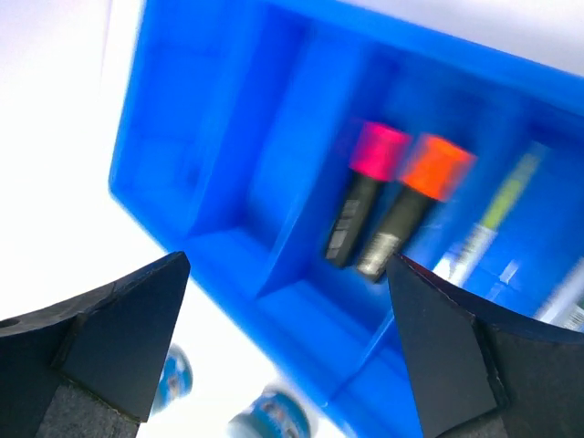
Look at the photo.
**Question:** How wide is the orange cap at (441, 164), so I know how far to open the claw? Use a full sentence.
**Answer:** The physical width of the orange cap at (441, 164) comes out to 3.0 centimeters.

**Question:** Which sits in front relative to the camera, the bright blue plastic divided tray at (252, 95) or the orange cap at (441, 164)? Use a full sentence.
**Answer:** In the comparison between the bright blue plastic divided tray at (252, 95) and the orange cap at (441, 164), the closer to the camera is the orange cap.

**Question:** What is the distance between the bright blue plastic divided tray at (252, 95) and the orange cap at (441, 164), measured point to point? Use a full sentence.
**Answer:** Between the bright blue plastic divided tray at (252, 95) and the orange cap at (441, 164), the distance is 13.9 centimeters.

